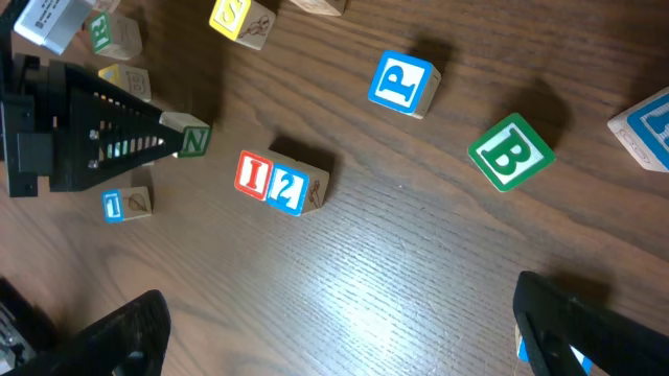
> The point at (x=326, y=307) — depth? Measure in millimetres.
About 261 millimetres
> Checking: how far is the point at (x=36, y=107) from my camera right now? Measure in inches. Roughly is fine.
About 8 inches
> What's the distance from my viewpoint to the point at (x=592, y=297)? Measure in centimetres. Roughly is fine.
About 18 centimetres
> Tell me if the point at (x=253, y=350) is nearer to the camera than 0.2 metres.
No
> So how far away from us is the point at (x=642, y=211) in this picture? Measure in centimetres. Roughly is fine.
About 17 centimetres
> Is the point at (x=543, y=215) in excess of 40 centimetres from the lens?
No
